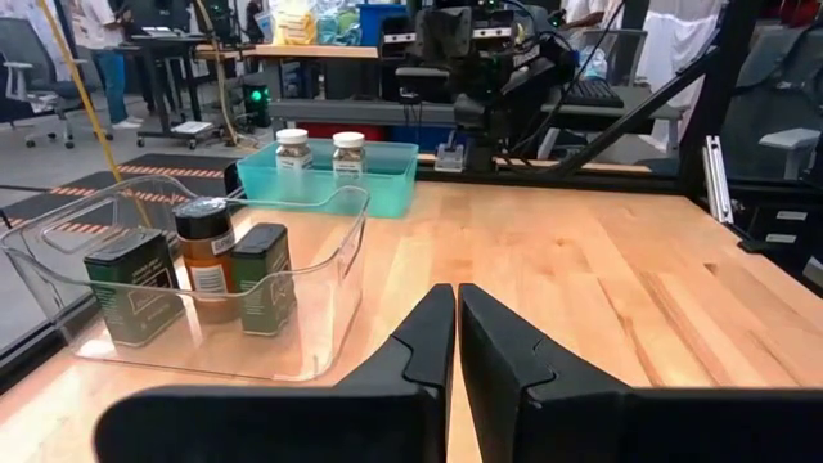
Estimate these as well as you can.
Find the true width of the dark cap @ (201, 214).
4.2 centimeters
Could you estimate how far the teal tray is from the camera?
60.9 centimeters
